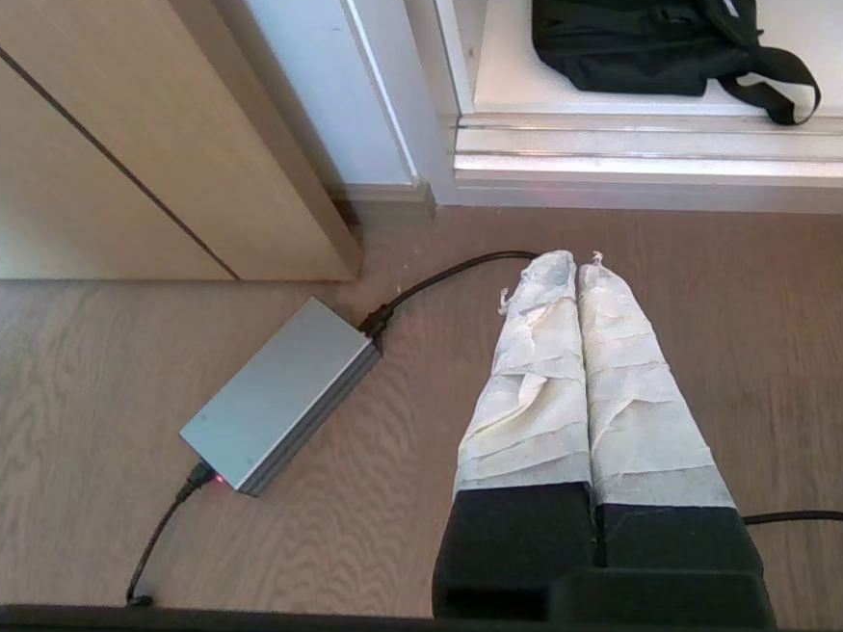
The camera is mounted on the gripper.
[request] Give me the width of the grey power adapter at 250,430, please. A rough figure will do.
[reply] The grey power adapter at 250,430: about 112 mm.
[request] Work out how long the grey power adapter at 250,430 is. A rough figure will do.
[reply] 216 mm end to end.
